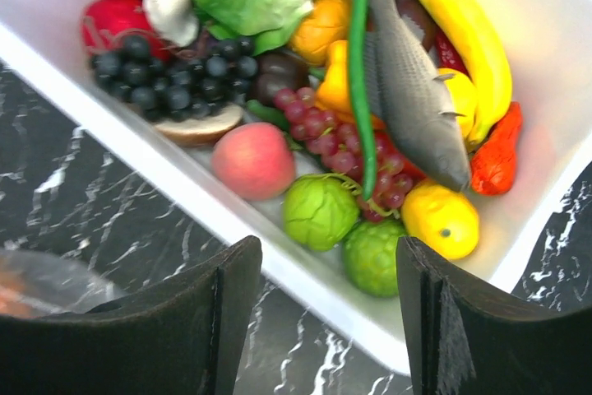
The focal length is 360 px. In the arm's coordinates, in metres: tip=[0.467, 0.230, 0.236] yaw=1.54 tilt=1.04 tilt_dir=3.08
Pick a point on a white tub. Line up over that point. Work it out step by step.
White tub: pixel (585, 44)
Where the gripper would land: (321, 251)
Offset right in the picture ~ 0.209 m
Offset up in the picture ~ 0.162 m
Picture right, in the arm's axes = (cos(yaw), sin(yaw)) = (cos(1.54), sin(1.54)) = (0.031, 1.000)
Picture up, in the arm's axes = (-sin(yaw), cos(yaw)) = (-1.000, 0.031)
Move = offset right * picture right + offset up * picture up = 0.209 * (0.031, 1.000) + 0.162 * (-1.000, 0.031) = (-0.156, 0.214) m
Goal = tip + move = (0.467, 0.230) + (-0.156, 0.214) = (0.311, 0.444) m
Length of the move = sqrt((-0.156)**2 + 0.214**2) = 0.265 m
Already lined up (within 0.02 m)? 0.265 >= 0.02, so no
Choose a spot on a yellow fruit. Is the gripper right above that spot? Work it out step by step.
Yellow fruit: pixel (440, 214)
Where the gripper would land: (321, 251)
Offset right in the picture ~ 0.086 m
Offset up in the picture ~ 0.026 m
Picture right, in the arm's axes = (cos(yaw), sin(yaw)) = (cos(1.54), sin(1.54)) = (0.031, 1.000)
Picture up, in the arm's axes = (-sin(yaw), cos(yaw)) = (-1.000, 0.031)
Move = offset right * picture right + offset up * picture up = 0.086 * (0.031, 1.000) + 0.026 * (-1.000, 0.031) = (-0.023, 0.087) m
Goal = tip + move = (0.467, 0.230) + (-0.023, 0.087) = (0.444, 0.317) m
Length of the move = sqrt((-0.023)**2 + 0.087**2) = 0.090 m
Lined up (within 0.02 m)? 0.090 >= 0.02, so no
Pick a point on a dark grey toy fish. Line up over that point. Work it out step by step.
Dark grey toy fish: pixel (411, 102)
Where the gripper would land: (321, 251)
Offset right in the picture ~ 0.070 m
Offset up in the picture ~ 0.117 m
Picture right, in the arm's axes = (cos(yaw), sin(yaw)) = (cos(1.54), sin(1.54)) = (0.031, 1.000)
Picture up, in the arm's axes = (-sin(yaw), cos(yaw)) = (-1.000, 0.031)
Move = offset right * picture right + offset up * picture up = 0.070 * (0.031, 1.000) + 0.117 * (-1.000, 0.031) = (-0.115, 0.074) m
Goal = tip + move = (0.467, 0.230) + (-0.115, 0.074) = (0.352, 0.304) m
Length of the move = sqrt((-0.115)**2 + 0.074**2) = 0.137 m
Already lined up (within 0.02 m)? 0.137 >= 0.02, so no
